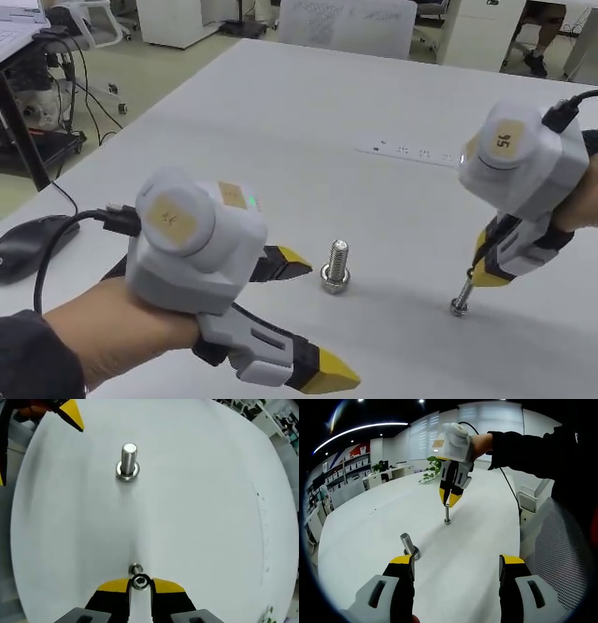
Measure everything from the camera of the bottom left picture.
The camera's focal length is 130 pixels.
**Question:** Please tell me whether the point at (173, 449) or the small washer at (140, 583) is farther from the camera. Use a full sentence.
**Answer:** Of the point at (173, 449) and the small washer at (140, 583), the more distant from the viewpoint is the point at (173, 449).

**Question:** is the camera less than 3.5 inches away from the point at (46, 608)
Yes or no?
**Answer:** no

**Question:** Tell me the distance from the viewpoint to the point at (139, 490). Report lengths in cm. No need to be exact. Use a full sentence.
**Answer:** Looking through the camera, the point at (139, 490) is about 20 centimetres away.

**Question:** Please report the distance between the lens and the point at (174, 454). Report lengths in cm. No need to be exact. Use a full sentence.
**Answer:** The range from the camera to the point at (174, 454) is 24 centimetres.

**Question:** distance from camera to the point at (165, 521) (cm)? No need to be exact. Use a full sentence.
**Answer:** From where the picture was taken, the point at (165, 521) is about 20 centimetres away.

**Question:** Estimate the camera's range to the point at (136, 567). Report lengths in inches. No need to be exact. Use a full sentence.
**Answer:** The point at (136, 567) sits 6 inches from the camera.

